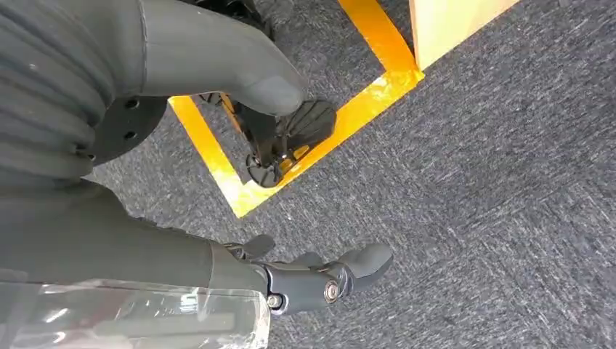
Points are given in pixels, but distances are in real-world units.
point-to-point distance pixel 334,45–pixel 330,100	11.1 cm
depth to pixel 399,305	59.4 cm
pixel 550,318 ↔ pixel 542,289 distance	4.8 cm
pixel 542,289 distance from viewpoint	52.1 cm
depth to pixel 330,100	63.2 cm
